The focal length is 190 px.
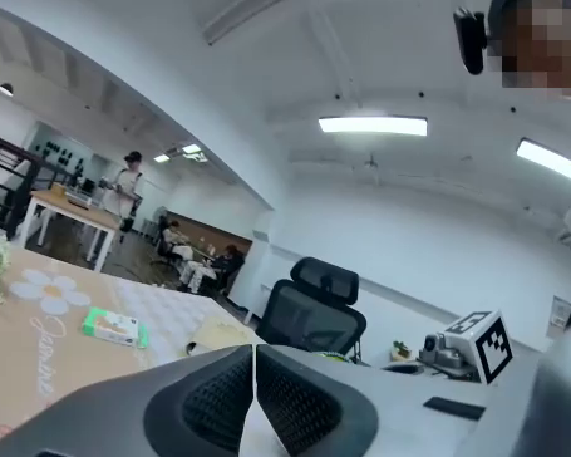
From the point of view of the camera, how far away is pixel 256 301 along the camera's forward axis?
3462 mm

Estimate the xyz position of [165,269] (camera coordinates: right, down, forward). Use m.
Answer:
(-2.649, 0.865, 3.593)

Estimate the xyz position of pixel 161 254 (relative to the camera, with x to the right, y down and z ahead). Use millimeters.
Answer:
(-2761, 527, 3645)

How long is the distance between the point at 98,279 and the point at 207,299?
471 mm

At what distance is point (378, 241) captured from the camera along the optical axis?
3067mm

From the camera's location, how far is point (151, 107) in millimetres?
1917

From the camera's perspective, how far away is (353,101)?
243.4cm

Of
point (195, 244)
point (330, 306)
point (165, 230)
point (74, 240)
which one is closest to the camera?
point (330, 306)

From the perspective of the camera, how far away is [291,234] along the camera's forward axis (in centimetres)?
384.2

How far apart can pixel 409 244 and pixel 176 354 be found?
335.2cm

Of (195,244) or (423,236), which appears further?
(195,244)

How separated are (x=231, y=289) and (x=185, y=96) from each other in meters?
3.599

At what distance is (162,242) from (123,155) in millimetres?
2880

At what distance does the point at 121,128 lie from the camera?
3.731 meters

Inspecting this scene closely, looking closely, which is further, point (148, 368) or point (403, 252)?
point (403, 252)

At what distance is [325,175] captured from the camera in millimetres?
4120

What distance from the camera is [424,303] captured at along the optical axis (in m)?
2.382

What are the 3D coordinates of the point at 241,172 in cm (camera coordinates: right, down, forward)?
(-74.0, -98.7, 321.9)

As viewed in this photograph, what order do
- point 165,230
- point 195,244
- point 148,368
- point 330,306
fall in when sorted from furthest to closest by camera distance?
point 195,244 → point 165,230 → point 330,306 → point 148,368

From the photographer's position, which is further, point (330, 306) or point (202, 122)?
point (202, 122)

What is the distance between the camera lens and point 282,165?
4069 mm

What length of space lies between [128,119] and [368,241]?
633.6cm

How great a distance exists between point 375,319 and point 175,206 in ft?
18.577
